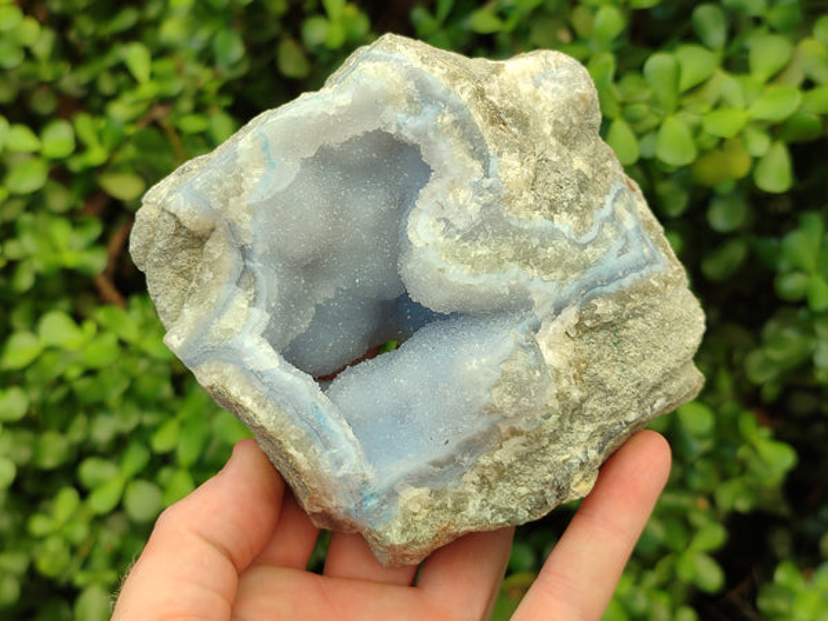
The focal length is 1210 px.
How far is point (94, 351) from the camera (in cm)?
30.8
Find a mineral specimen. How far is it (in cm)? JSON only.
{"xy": [429, 276], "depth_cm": 25.5}
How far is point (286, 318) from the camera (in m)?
0.266
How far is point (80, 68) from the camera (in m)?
0.351
